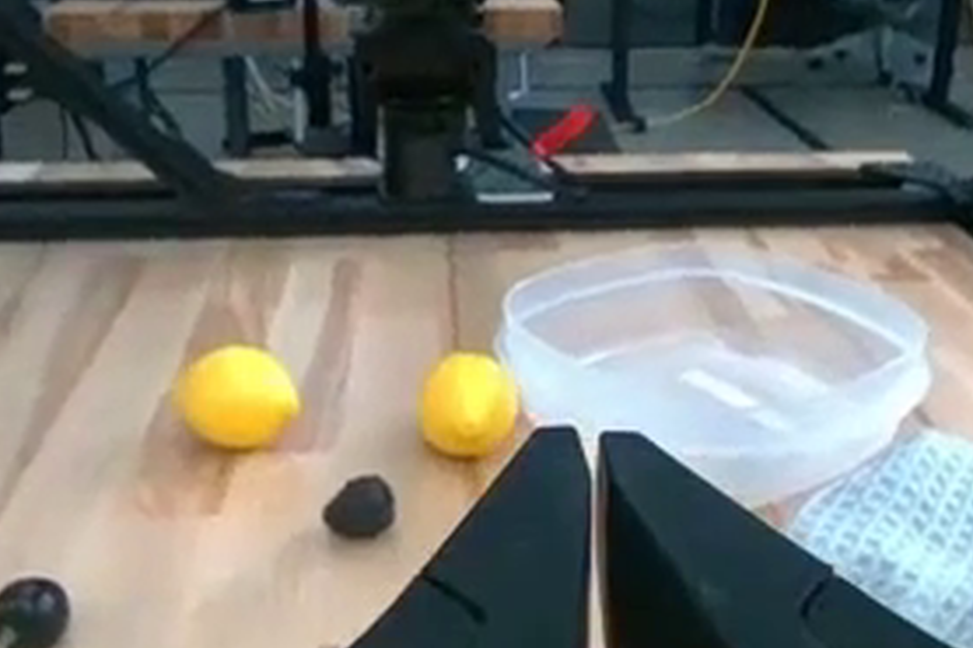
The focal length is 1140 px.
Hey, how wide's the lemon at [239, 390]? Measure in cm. I'd estimate 5.2 centimetres.
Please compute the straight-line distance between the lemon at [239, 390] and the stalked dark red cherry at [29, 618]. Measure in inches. Around 5.4 inches, point to point.
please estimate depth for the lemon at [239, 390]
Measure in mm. Approximately 478 millimetres.
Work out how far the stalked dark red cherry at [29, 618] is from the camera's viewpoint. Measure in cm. 36.4 centimetres.
